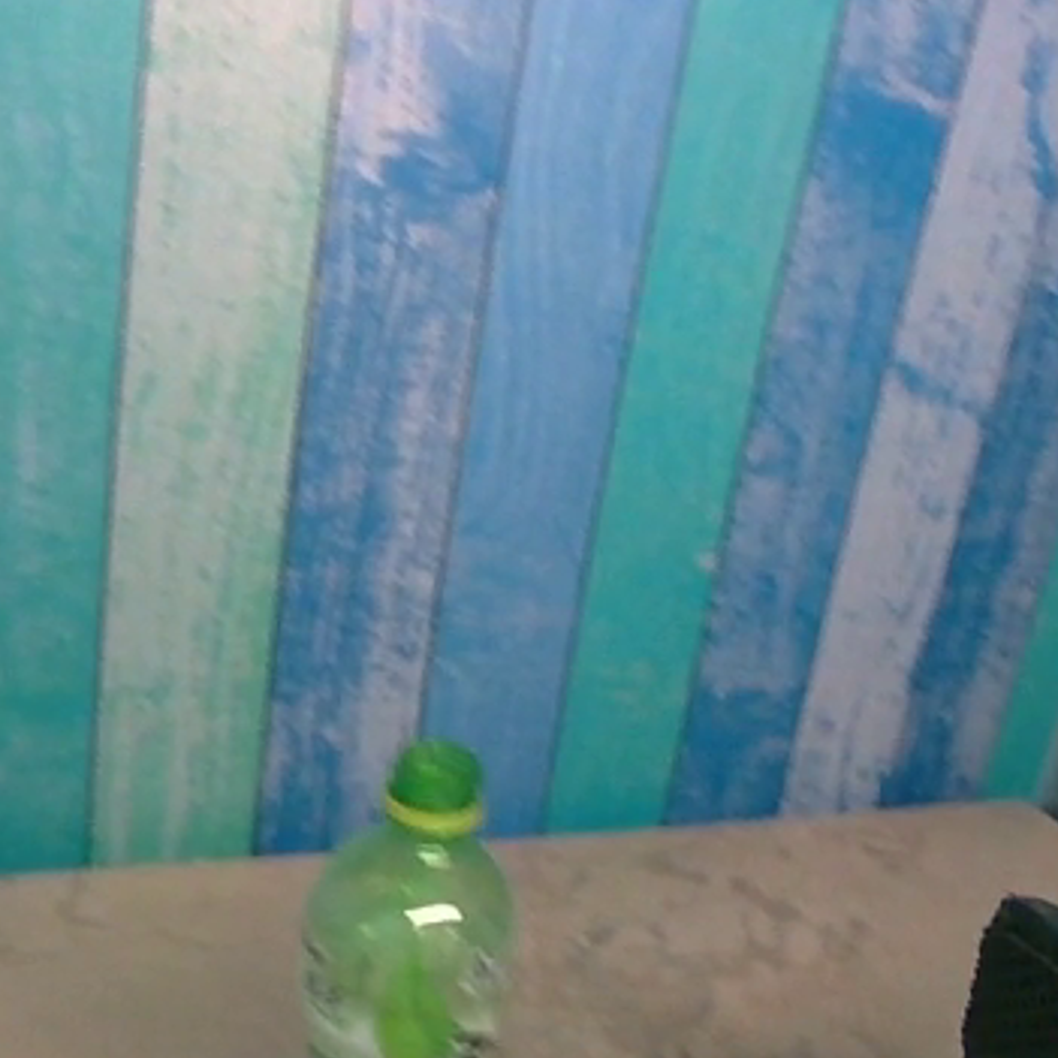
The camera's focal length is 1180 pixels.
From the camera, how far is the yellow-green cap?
34.8 cm.
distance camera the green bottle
34.1 cm.
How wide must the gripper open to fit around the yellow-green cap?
2.7 cm.
